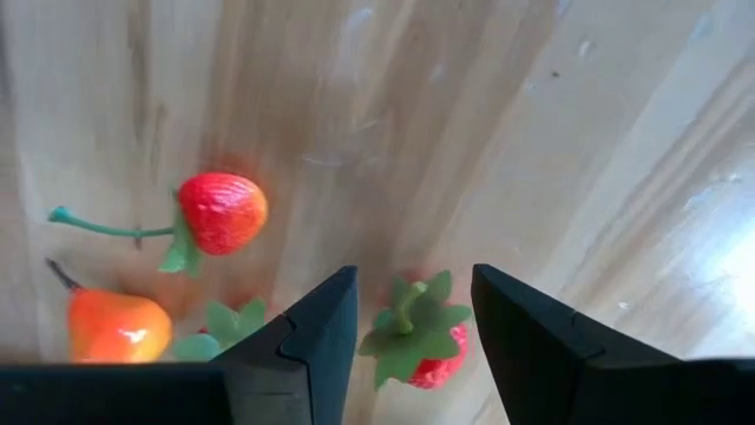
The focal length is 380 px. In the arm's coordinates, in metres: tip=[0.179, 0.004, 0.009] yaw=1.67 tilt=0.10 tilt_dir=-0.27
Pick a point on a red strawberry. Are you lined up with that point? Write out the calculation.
Red strawberry: at (427, 358)
Going straight down, the gripper lands at: (418, 237)
Offset right in the image ~ 0.003 m
Offset up in the image ~ -0.024 m
Image right, in the arm's axes = (cos(yaw), sin(yaw)) = (cos(1.67), sin(1.67)) = (-0.099, 0.995)
Image up, in the arm's axes = (-sin(yaw), cos(yaw)) = (-0.995, -0.099)
Move = offset right * image right + offset up * image up = 0.003 * (-0.099, 0.995) + (-0.024) * (-0.995, -0.099) = (0.024, 0.005) m
Target = tip + move = (0.179, 0.004) + (0.024, 0.005) = (0.203, 0.009) m
Distance to move = sqrt(0.024**2 + 0.005**2) = 0.025 m
Lined up (within 0.02 m)? 0.025 >= 0.02, so no
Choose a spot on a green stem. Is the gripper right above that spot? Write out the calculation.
Green stem: at (118, 230)
Going straight down, the gripper lands at: (418, 237)
Offset right in the image ~ -0.103 m
Offset up in the image ~ 0.001 m
Image right, in the arm's axes = (cos(yaw), sin(yaw)) = (cos(1.67), sin(1.67)) = (-0.099, 0.995)
Image up, in the arm's axes = (-sin(yaw), cos(yaw)) = (-0.995, -0.099)
Move = offset right * image right + offset up * image up = -0.103 * (-0.099, 0.995) + 0.001 * (-0.995, -0.099) = (0.009, -0.103) m
Target = tip + move = (0.179, 0.004) + (0.009, -0.103) = (0.188, -0.099) m
Distance to move = sqrt(0.009**2 + (-0.103)**2) = 0.103 m
Lined up (within 0.02 m)? 0.103 >= 0.02, so no
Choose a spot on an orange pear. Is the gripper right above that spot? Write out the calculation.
Orange pear: at (116, 326)
Going straight down, the gripper lands at: (418, 237)
Offset right in the image ~ -0.102 m
Offset up in the image ~ -0.026 m
Image right, in the arm's axes = (cos(yaw), sin(yaw)) = (cos(1.67), sin(1.67)) = (-0.099, 0.995)
Image up, in the arm's axes = (-sin(yaw), cos(yaw)) = (-0.995, -0.099)
Move = offset right * image right + offset up * image up = -0.102 * (-0.099, 0.995) + (-0.026) * (-0.995, -0.099) = (0.036, -0.099) m
Target = tip + move = (0.179, 0.004) + (0.036, -0.099) = (0.215, -0.095) m
Distance to move = sqrt(0.036**2 + (-0.099)**2) = 0.105 m
Lined up (within 0.02 m)? 0.105 >= 0.02, so no
